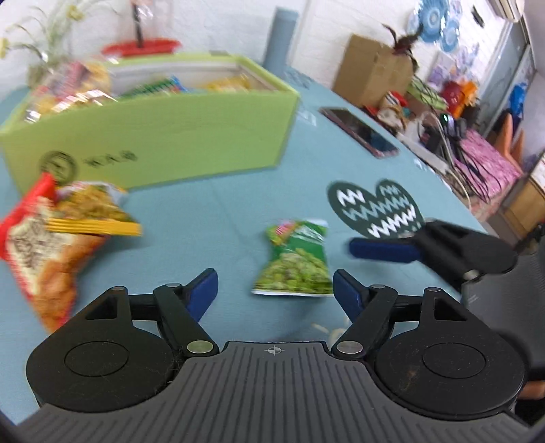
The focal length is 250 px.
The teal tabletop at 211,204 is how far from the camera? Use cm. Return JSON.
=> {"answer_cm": 22.4}
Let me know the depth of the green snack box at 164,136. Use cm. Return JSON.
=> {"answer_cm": 18.9}
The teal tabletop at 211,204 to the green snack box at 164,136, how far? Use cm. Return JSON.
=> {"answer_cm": 7.5}
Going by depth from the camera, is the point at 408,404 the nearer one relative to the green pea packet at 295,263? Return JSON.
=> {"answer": true}
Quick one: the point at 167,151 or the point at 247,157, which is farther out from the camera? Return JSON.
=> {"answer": "point at 247,157"}
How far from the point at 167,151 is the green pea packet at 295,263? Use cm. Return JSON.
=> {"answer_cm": 14.2}
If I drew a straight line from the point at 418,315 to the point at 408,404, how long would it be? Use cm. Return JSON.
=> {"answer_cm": 5.1}
